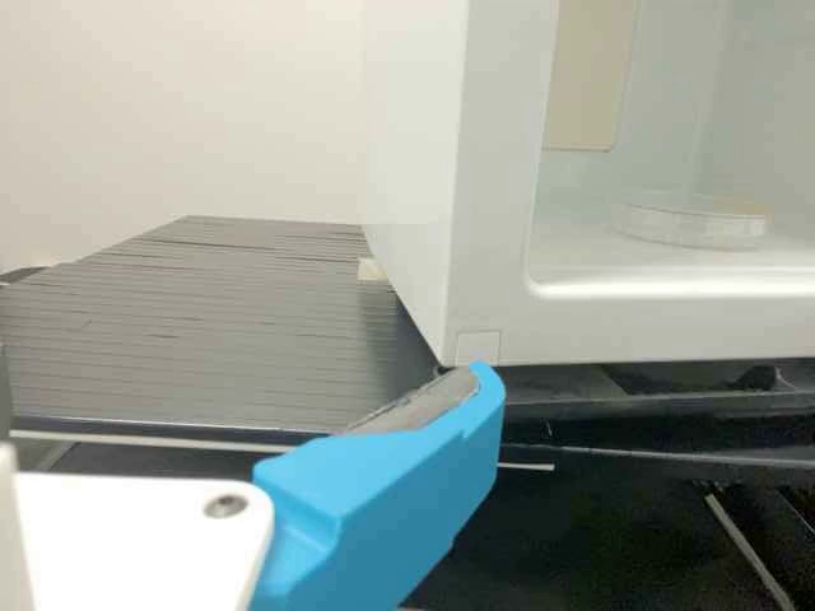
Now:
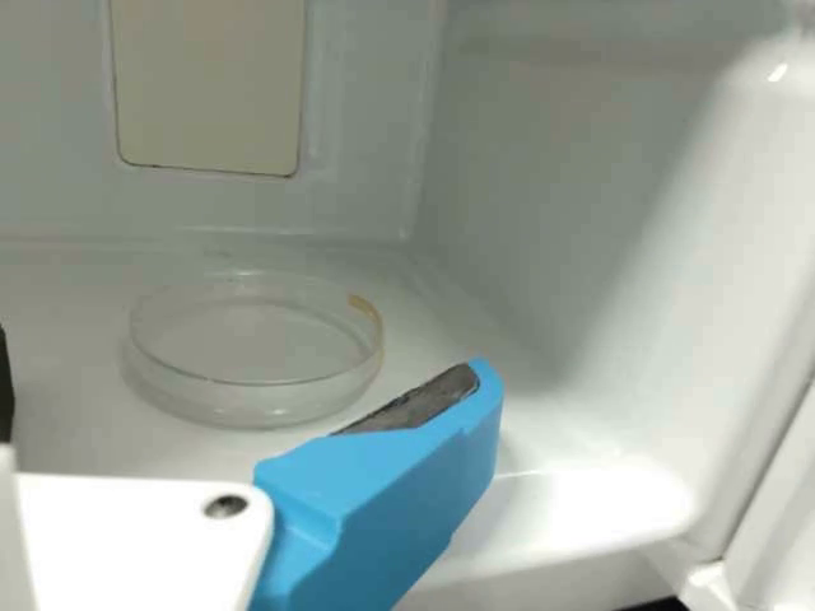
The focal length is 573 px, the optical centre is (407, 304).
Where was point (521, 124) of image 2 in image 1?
[814, 83]
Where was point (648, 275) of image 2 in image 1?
out of view
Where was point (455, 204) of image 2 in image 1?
[744, 153]
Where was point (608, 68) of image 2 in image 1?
out of view
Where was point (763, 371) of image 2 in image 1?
out of view
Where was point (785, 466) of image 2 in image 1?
out of view
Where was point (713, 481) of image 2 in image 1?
out of view
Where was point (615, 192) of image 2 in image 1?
out of view
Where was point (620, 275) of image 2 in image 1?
out of view
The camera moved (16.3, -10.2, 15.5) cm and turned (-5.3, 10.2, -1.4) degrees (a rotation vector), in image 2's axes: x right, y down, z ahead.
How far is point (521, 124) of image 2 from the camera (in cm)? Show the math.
Match in image 1: (814, 83)
Lens distortion: small
With the camera's turn undone = (814, 83) rotated by (5.3, -10.2, 1.4) degrees = (693, 55)
Shift in x = 693 - 521 = 172 px
Pixels from centre = 693 - 407 = 286 px
Depth = (focal length * move right - pixels from centre * move ahead) / shift = (573 * 16.3 - 286 * 15.5) / 172 = (9339.9 - 4433) / 172 = 4906.9 / 172 = 28.5 cm
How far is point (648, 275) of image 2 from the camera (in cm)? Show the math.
Match in image 1: out of view, so can't triangulate
Depth ~ 20.5 cm
